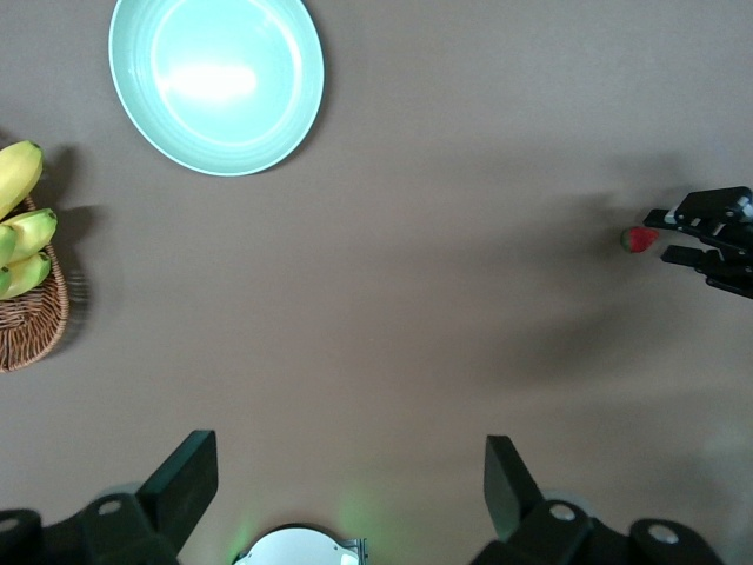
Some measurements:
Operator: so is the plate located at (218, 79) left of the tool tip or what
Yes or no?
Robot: Yes
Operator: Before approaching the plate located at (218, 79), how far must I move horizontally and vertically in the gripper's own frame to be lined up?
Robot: Move the gripper 15.1 centimetres to the left and 24.3 centimetres up.
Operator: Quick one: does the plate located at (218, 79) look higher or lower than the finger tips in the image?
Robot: The plate located at (218, 79) is higher in the image.
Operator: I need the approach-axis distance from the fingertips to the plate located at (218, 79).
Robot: About 30.7 centimetres along the axis.
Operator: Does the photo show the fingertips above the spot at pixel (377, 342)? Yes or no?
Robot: No.
